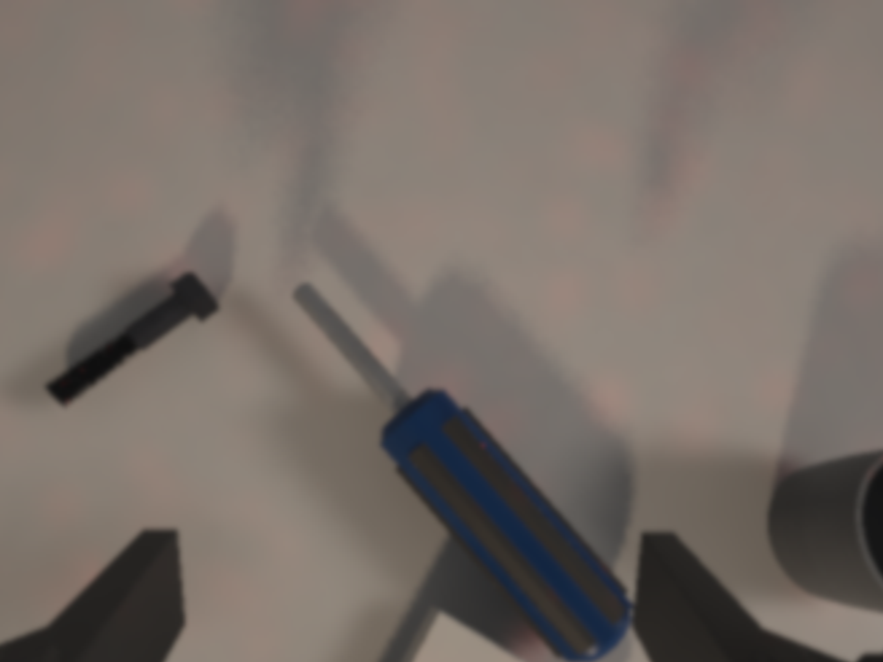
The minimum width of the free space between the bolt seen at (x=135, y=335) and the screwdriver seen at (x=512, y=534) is 20 mm.
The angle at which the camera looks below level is 70°.
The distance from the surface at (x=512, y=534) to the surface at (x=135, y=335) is 108 mm.
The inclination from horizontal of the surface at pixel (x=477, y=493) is 7°.
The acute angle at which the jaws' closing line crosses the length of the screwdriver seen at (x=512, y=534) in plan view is 48°.
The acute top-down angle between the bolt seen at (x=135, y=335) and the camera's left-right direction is 42°.
